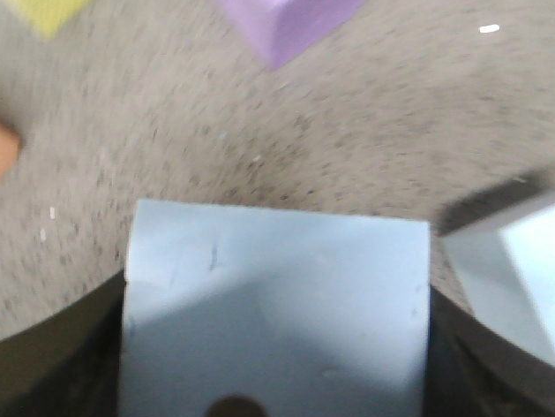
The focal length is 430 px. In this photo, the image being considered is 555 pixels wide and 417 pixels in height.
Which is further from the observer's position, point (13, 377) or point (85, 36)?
point (85, 36)

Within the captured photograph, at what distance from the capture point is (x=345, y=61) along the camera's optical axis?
22.9cm

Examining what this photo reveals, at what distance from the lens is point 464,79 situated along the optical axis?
0.229 m

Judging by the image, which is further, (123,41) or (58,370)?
(123,41)

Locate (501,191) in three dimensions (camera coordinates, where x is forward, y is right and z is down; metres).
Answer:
(0.223, 0.115, -0.009)

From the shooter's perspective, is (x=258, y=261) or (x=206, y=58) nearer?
(x=258, y=261)

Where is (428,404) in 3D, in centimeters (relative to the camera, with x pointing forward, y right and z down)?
(9.1, 3.1, 4.0)

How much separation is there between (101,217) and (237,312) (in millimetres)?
156

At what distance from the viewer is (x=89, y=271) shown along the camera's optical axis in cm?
21.5

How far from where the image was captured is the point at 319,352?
0.084 m

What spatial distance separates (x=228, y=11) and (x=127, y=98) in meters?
0.069

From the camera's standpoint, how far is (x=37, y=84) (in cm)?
22.3

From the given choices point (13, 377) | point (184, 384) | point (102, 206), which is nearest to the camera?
point (13, 377)

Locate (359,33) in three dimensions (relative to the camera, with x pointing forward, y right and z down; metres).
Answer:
(0.231, 0.044, -0.095)

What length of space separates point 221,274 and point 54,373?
3.1 centimetres

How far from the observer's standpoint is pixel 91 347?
78 mm

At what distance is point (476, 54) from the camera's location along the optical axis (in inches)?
9.10

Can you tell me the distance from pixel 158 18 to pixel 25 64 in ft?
0.238

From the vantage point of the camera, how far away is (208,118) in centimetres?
22.4

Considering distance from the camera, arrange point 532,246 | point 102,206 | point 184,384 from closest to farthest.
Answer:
point 184,384
point 532,246
point 102,206

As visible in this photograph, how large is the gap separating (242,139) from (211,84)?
3.4 cm

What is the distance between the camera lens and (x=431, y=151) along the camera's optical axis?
225 mm
